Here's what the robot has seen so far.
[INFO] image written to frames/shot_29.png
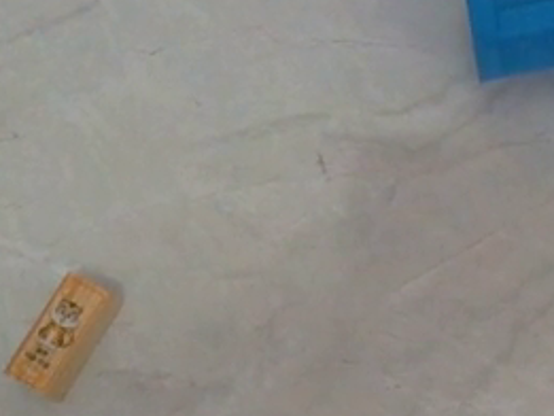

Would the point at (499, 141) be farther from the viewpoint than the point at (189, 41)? No
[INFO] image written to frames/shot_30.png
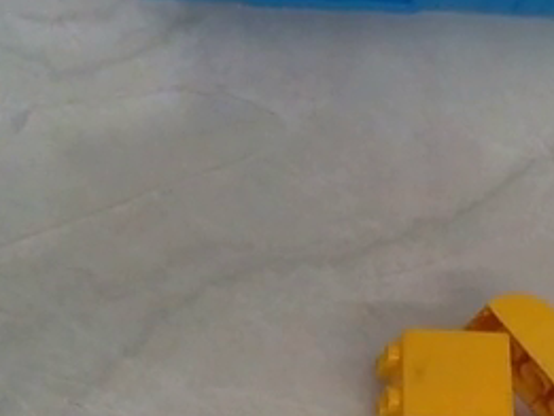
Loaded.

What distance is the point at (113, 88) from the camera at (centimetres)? Looks like 34.9 cm.
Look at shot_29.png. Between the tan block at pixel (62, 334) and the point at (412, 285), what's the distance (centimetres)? 17.5 cm
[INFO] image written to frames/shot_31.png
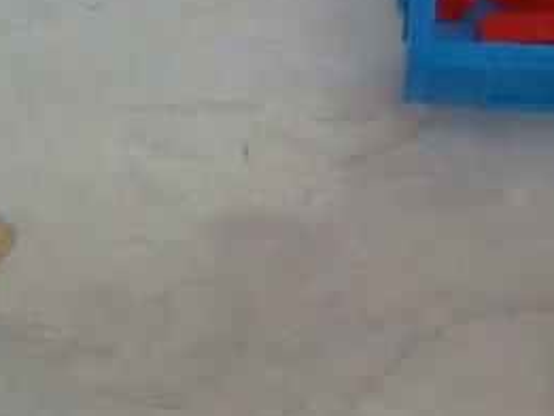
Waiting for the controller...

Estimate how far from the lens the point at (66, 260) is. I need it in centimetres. 42.1 cm from the camera.
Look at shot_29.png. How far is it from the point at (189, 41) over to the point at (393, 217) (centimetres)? About 17.5 cm apart.
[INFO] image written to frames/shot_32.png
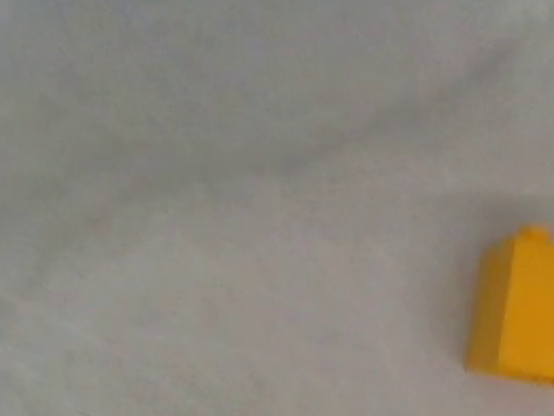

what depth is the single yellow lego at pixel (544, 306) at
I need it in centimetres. Around 22.7 cm.
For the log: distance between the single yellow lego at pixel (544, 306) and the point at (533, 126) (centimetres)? It comes to 7.2 cm.
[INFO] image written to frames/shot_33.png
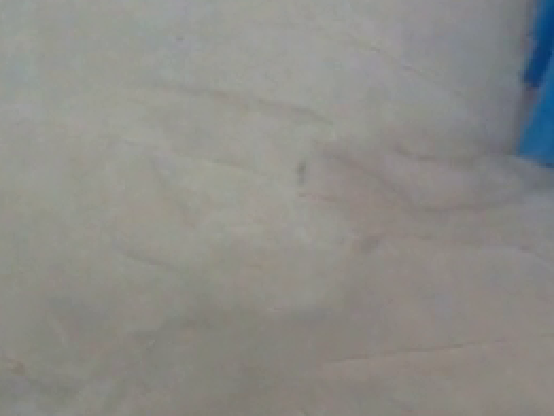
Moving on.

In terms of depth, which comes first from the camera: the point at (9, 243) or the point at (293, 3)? Going with the point at (9, 243).
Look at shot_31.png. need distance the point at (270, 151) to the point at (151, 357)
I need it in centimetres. I'd say 12.6 cm.
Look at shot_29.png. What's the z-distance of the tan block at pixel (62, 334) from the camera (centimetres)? Maybe 42.3 cm.
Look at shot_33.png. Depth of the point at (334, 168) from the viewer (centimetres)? Its depth is about 34.3 cm.
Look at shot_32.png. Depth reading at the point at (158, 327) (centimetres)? I'd say 25.1 cm.
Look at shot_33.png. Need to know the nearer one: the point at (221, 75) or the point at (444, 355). The point at (444, 355), by the look of it.
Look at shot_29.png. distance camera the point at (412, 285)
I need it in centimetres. Approximately 39.0 cm.
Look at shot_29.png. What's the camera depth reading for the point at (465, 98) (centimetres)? The camera is 42.8 cm from the point at (465, 98).
